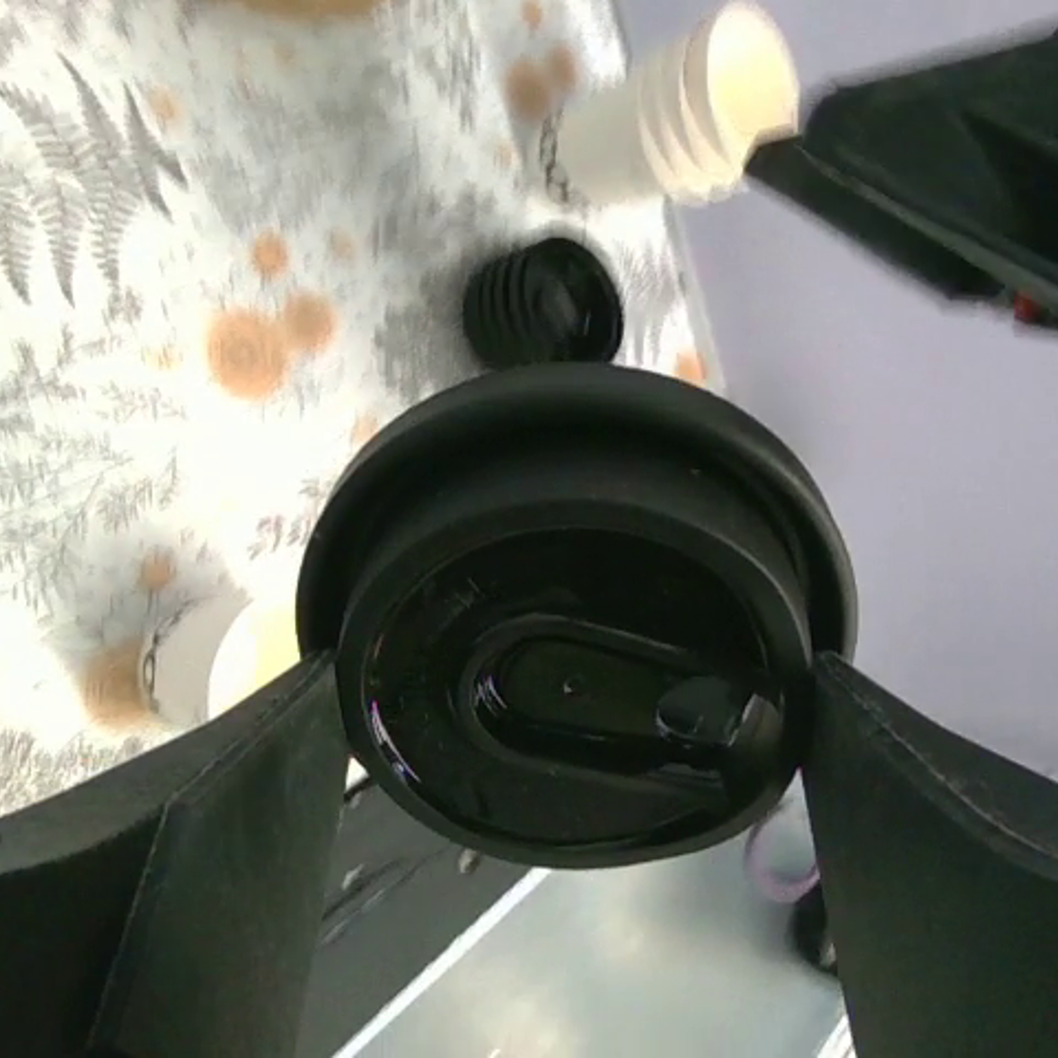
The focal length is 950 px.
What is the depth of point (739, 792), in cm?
14.5
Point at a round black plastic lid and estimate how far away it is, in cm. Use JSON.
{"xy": [571, 640], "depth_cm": 13.7}
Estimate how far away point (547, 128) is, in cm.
61.2
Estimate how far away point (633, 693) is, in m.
0.14
